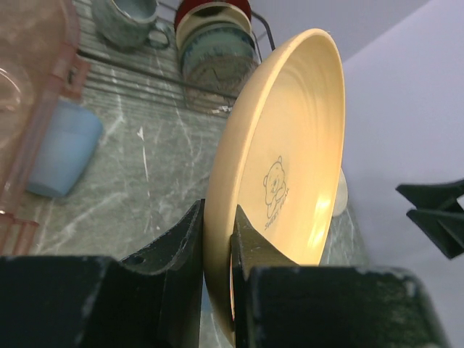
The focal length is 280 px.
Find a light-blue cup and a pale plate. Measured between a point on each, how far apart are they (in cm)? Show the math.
Light-blue cup: pixel (69, 141), depth ≈ 33.7 cm
Pale plate: pixel (230, 14), depth ≈ 51.9 cm
Offset across the image ≈ 32.0 cm
Depth offset = 51.9 − 33.7 = 18.2 cm
Straight-line distance = √(offset across the image² + depth offset²) = √(32.0² + 18.2²) = 36.8 cm
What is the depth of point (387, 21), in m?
0.748
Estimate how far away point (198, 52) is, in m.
0.513
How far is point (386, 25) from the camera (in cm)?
75.9
